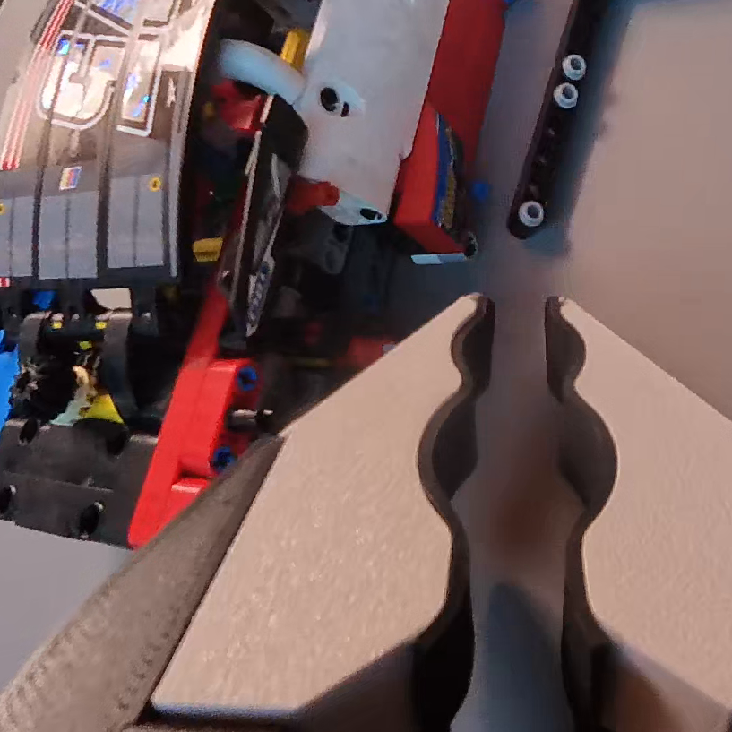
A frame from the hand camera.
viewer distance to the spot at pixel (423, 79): 174 millimetres
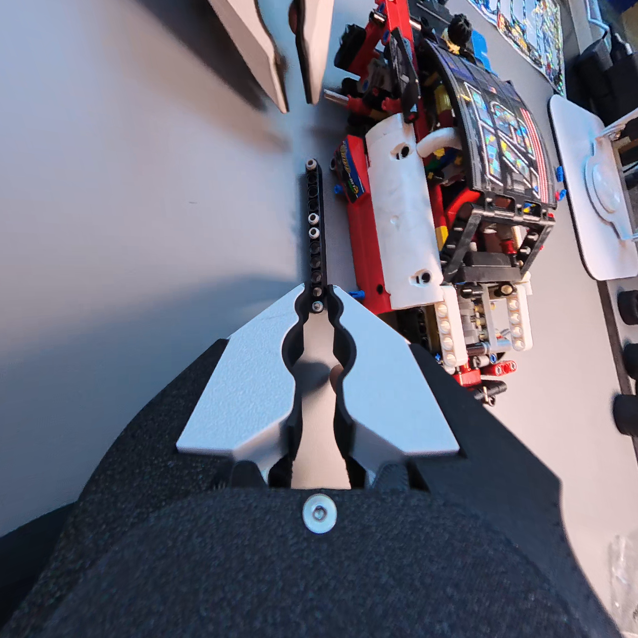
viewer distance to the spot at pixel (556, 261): 286 millimetres
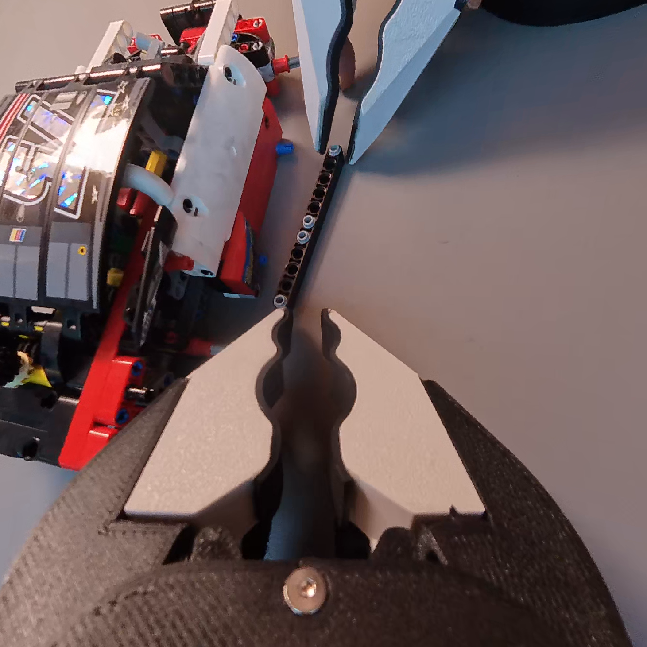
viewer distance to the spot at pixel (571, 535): 60 millimetres
